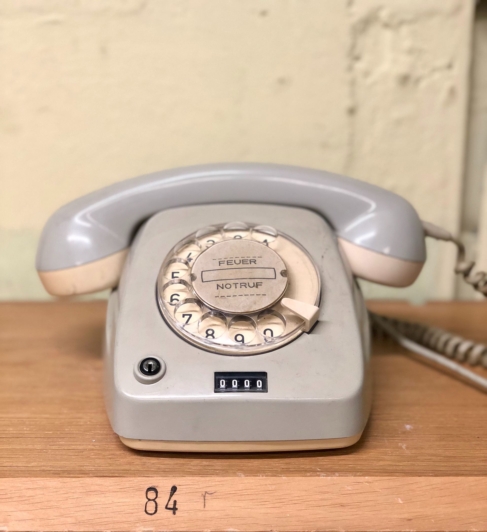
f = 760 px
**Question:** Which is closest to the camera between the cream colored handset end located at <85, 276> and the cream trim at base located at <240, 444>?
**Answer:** cream trim at base

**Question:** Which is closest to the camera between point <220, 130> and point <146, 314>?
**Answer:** point <146, 314>

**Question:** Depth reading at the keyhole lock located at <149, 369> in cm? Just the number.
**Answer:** 41.1

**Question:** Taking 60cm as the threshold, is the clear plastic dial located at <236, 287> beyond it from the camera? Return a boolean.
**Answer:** False

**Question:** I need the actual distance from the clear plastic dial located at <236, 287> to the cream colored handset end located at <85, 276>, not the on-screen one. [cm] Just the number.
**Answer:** 11.4

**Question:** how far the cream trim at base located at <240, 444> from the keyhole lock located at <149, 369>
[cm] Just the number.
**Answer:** 6.3

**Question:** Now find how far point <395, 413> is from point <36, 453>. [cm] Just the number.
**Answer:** 20.9

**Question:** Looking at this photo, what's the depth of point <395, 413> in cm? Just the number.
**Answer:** 45.8

